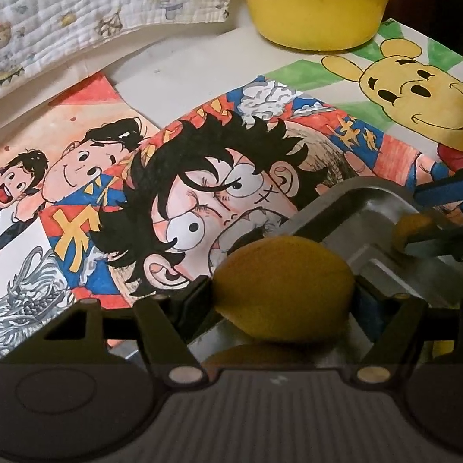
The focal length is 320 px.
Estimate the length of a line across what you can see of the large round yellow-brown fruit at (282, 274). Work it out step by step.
Real span ≈ 4.9 cm
Endpoints: (281, 342), (284, 236)
Span in the image = sqrt((284 - 281)^2 + (342 - 236)^2) = 106 px
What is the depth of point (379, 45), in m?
0.38
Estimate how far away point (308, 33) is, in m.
0.33
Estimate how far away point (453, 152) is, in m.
0.26
